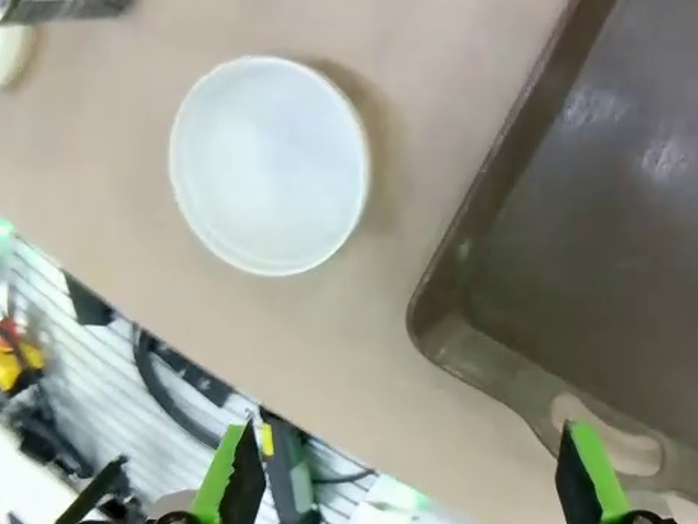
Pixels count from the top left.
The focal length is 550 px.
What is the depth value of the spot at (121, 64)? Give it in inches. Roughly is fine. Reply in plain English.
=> The spot at (121, 64) appears at a camera distance of 13 inches.
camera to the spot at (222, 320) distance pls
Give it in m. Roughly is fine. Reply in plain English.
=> The spot at (222, 320) appears at a camera distance of 0.38 metres.
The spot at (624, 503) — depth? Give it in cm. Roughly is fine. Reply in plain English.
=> The spot at (624, 503) lies at roughly 10 centimetres from the camera.
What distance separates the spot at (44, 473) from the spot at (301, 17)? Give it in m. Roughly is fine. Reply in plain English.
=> The spot at (301, 17) lies at a distance from the spot at (44, 473) of about 0.86 metres.
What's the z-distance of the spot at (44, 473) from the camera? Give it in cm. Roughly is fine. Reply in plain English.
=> The camera sees the spot at (44, 473) at a depth of 79 centimetres.
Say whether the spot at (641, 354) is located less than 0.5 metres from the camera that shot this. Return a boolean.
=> True
